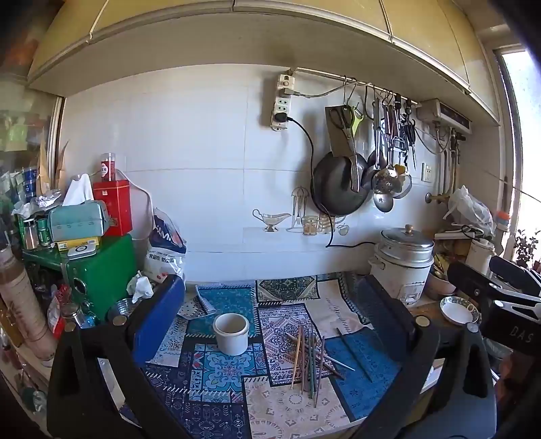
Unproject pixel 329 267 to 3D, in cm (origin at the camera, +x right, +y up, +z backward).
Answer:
(24.1, -20.4, -81.4)

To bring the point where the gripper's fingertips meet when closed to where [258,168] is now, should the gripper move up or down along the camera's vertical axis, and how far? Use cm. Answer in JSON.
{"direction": "up", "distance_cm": 20.1}

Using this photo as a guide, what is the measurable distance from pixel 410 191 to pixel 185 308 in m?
1.045

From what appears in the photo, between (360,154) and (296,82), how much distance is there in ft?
1.179

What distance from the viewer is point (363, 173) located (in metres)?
0.659

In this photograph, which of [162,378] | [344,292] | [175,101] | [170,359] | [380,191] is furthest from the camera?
[344,292]

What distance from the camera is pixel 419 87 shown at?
51.5cm

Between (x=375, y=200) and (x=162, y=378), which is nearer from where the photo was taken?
(x=162, y=378)

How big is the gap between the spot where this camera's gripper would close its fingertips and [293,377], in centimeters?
44.3

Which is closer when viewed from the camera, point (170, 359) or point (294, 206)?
point (170, 359)

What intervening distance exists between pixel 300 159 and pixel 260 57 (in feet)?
1.277

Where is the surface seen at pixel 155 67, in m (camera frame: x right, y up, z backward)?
(-0.419, 0.542, -0.516)

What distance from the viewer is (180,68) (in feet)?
1.820

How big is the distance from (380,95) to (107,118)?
3.477 feet

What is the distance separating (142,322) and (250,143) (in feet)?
2.169

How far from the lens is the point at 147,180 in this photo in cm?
63.8

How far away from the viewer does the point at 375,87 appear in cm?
59.0

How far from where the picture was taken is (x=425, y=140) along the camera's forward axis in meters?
0.743

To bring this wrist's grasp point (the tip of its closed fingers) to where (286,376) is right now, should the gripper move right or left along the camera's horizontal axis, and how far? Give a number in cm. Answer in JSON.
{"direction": "right", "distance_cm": 4.0}

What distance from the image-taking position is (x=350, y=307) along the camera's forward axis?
688 mm

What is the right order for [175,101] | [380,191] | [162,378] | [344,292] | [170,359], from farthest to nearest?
1. [344,292]
2. [380,191]
3. [175,101]
4. [170,359]
5. [162,378]

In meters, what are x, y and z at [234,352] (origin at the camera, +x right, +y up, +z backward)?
(-0.096, -0.357, -0.460)

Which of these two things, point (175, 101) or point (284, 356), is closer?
point (284, 356)

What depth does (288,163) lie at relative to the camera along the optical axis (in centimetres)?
69.6

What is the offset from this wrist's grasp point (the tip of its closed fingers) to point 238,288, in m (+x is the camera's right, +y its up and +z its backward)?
(-0.126, -0.237, -0.628)

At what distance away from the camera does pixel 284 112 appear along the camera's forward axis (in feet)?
2.021

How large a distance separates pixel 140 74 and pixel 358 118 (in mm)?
828
